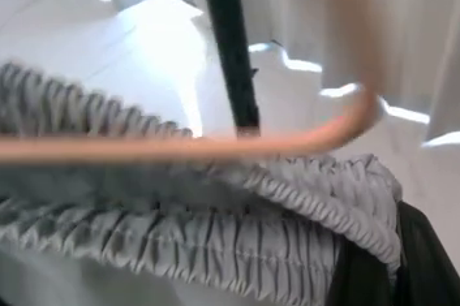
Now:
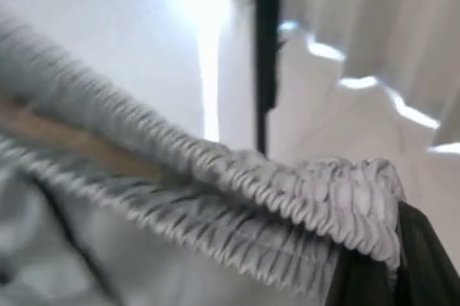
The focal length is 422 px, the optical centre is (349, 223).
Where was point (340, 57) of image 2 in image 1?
[317, 68]
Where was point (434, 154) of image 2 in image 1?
[430, 148]
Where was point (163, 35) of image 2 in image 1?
[138, 80]
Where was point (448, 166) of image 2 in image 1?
[446, 156]
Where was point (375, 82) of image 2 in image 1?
[357, 87]
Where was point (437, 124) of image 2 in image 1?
[427, 118]
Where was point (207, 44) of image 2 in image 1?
[183, 81]
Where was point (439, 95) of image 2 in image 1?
[424, 91]
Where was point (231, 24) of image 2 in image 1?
[203, 57]
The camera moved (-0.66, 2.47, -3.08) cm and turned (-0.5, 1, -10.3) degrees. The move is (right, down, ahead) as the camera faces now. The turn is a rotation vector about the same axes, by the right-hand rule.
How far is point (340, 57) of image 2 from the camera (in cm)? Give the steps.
In image 1: (317, 68)
Lens distortion: small
With the camera's turn undone = (317, 68) rotated by (0.5, -1, 10.3) degrees = (338, 60)
Shift in y = 60 - 57 = 3 px, too small to triangulate
Estimated depth ≈ 153.2 cm
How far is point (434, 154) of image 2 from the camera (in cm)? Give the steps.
In image 1: (430, 148)
Lens distortion: small
With the camera's turn undone = (430, 148) rotated by (0.5, -1, 10.3) degrees = (435, 159)
Shift in y = 159 - 154 = 5 px, too small to triangulate
Estimated depth ≈ 139.2 cm
